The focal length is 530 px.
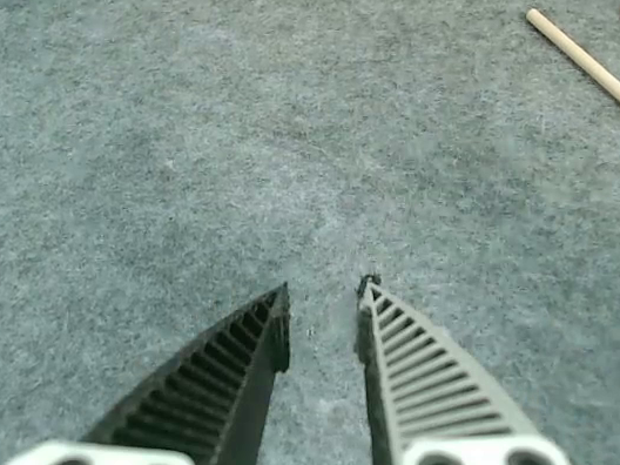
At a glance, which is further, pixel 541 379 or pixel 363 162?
pixel 363 162

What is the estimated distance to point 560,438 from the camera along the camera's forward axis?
173 mm

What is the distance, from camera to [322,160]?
9.21 inches

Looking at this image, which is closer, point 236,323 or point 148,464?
point 148,464

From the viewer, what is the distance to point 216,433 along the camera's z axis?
0.087m

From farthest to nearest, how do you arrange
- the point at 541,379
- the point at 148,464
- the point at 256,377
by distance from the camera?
the point at 541,379 > the point at 256,377 > the point at 148,464

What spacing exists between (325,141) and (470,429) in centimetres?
17.1

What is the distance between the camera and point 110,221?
0.759 ft

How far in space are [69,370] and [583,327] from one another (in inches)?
7.40

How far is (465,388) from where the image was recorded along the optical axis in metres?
0.094

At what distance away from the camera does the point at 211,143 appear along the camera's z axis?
0.806 ft

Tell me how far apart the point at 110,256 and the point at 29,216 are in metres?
0.047

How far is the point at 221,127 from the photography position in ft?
0.818

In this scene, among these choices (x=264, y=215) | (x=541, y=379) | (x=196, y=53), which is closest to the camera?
(x=541, y=379)

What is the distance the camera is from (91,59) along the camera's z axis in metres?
0.281

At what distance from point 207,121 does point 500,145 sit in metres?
0.135

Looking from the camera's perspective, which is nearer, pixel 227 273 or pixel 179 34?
pixel 227 273

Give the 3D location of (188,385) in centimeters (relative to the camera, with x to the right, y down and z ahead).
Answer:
(-2.2, 2.8, 9.7)

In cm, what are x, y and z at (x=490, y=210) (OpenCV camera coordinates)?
(7.2, -0.9, 21.3)

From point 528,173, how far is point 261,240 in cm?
11.4

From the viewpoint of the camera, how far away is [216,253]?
0.218 meters

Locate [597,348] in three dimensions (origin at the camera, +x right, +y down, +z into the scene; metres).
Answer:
(0.099, 0.040, 0.184)

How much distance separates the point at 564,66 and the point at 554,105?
0.024m
